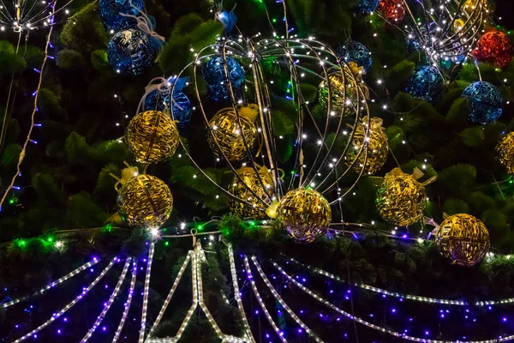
The distance between the lens and the white led light strand near (x=171, y=291) is 3.11 m.
The real-world distance between the surface at (x=114, y=245) and the gold wicker ball ornament near (x=401, y=198) is approximately 1.11 m.
The surface at (x=310, y=117) has a depth from the camera of 3.83 m.
